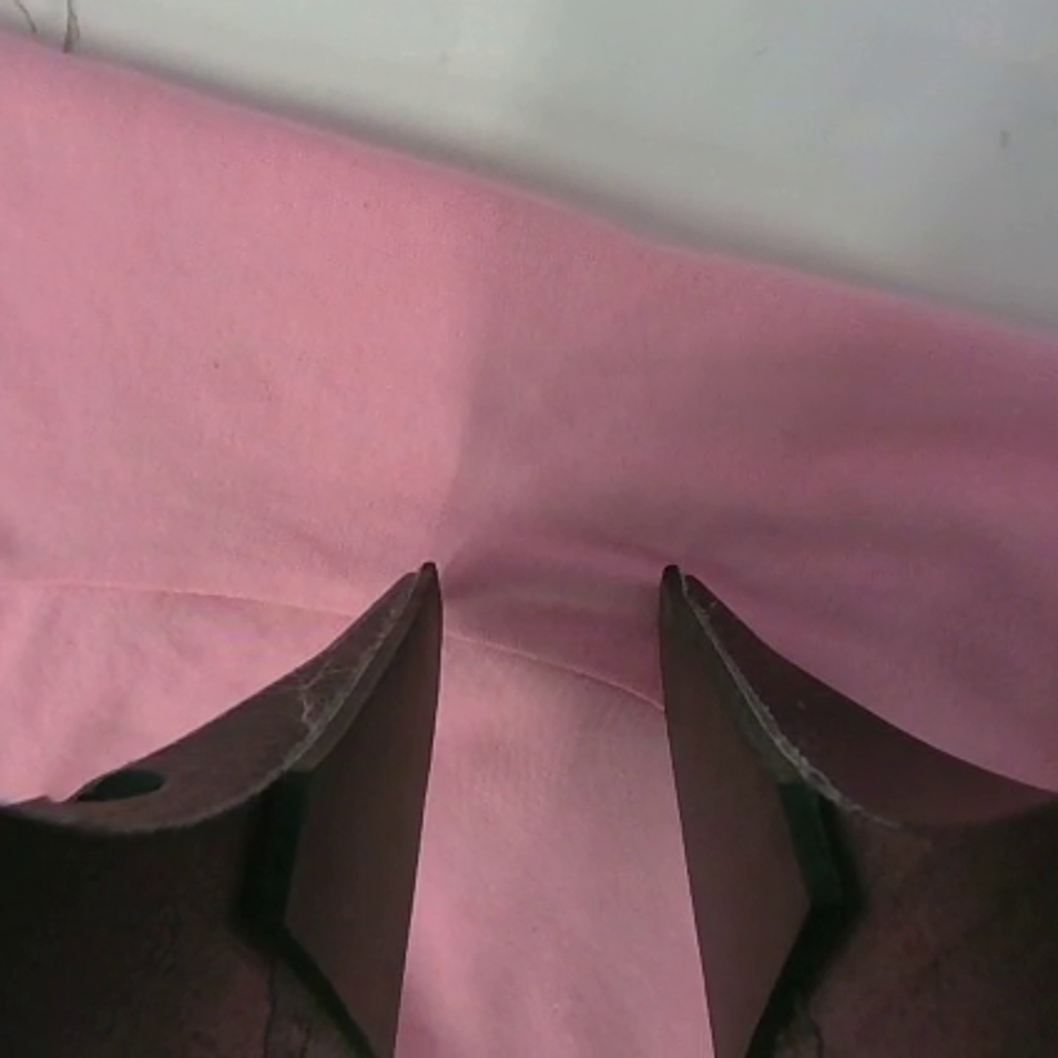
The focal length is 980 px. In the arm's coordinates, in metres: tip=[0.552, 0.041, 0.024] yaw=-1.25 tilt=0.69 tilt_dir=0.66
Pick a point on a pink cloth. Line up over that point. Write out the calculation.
Pink cloth: at (148, 367)
Where the gripper would land: (561, 581)
Offset right in the picture ≈ -0.075 m
Offset up in the picture ≈ 0.032 m
Picture right, in the arm's axes = (cos(yaw), sin(yaw)) = (cos(-1.25), sin(-1.25)) = (0.315, -0.949)
Picture up, in the arm's axes = (-sin(yaw), cos(yaw)) = (0.949, 0.315)
Move = offset right × picture right + offset up × picture up = -0.075 × (0.315, -0.949) + 0.032 × (0.949, 0.315) = (0.007, 0.081) m
New position = tip + move = (0.552, 0.041) + (0.007, 0.081) = (0.559, 0.122) m
Distance to move = √(0.007² + 0.081²) = 0.081 m
Lined up before the move (within 0.02 m)? 0.081 ≥ 0.02, so no
